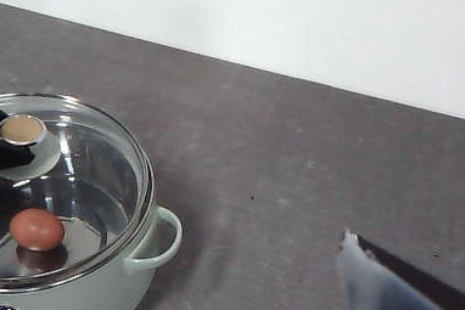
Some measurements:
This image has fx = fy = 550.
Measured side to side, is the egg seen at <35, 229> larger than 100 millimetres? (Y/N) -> N
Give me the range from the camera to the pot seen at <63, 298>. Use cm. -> 46.7 centimetres
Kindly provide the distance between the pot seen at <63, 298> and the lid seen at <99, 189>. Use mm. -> 179 millimetres
